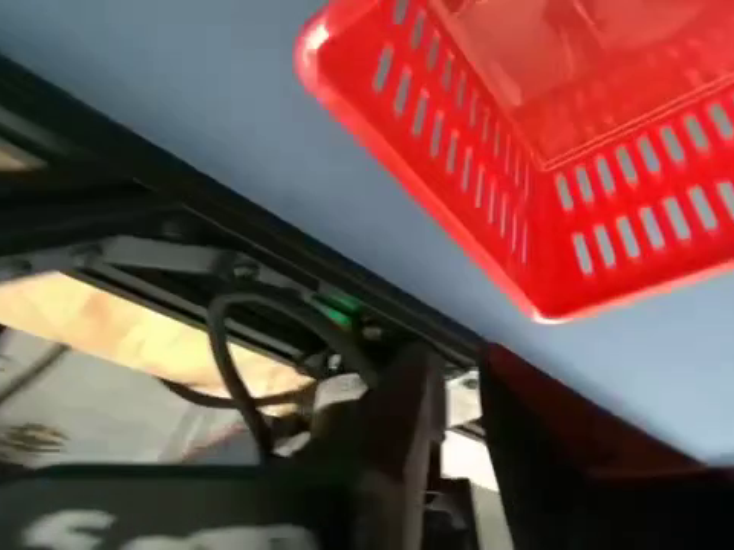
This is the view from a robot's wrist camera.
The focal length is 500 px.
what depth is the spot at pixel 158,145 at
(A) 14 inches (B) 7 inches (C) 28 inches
B
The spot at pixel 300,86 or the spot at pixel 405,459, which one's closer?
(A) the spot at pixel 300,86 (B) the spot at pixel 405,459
B
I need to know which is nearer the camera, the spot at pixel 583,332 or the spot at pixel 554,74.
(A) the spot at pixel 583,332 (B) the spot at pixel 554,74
B
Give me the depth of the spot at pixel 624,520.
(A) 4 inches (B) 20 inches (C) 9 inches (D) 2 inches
D
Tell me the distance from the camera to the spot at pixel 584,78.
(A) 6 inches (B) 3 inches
A
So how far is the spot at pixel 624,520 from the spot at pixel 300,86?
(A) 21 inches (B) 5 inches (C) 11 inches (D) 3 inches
B
